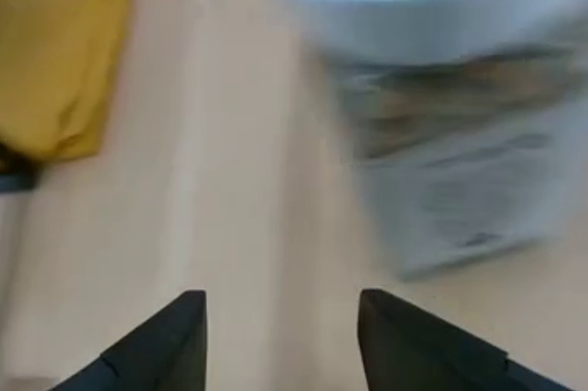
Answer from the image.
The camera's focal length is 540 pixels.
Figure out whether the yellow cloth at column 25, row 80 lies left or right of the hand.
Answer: left
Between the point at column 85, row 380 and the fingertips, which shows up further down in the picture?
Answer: the point at column 85, row 380
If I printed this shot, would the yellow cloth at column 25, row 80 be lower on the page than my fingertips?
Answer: no
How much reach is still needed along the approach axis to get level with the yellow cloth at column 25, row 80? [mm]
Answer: 147
